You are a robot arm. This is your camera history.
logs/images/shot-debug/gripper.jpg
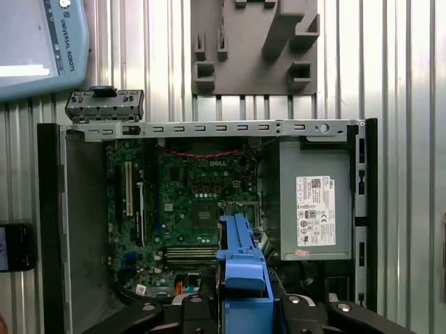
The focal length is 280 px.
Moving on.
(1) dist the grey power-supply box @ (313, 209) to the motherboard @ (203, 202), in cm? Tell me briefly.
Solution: About 19.5 centimetres.
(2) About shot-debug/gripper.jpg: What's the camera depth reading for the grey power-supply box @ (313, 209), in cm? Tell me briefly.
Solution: Around 30.3 centimetres.
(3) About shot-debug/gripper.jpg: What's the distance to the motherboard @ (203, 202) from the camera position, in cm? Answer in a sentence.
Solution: The camera is 44.6 centimetres from the motherboard @ (203, 202).
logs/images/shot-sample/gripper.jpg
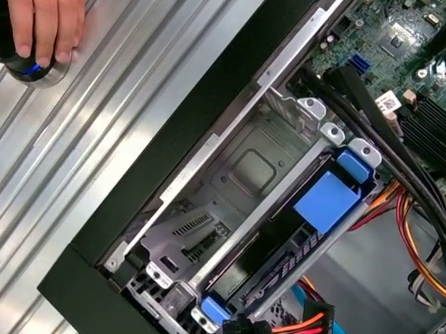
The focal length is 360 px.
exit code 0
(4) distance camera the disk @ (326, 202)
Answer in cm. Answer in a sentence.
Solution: The camera is 17.9 centimetres from the disk @ (326, 202).
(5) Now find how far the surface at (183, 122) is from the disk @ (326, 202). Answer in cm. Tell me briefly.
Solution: approx 8.2 centimetres
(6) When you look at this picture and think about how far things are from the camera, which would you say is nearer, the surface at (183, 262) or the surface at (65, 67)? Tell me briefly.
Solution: the surface at (183, 262)
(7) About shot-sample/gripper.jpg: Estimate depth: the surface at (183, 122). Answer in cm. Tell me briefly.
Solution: 17.8 centimetres or so.
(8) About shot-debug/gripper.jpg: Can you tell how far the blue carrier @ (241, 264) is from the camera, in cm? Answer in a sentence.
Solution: I'd say 12.8 centimetres.
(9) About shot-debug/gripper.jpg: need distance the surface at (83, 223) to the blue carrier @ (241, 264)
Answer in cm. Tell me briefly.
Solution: Estimated: 28.4 centimetres.
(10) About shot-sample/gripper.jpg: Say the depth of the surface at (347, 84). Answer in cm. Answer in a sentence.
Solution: Its depth is about 25.3 centimetres.
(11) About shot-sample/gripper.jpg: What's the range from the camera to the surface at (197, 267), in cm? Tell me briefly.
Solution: About 22.6 centimetres.
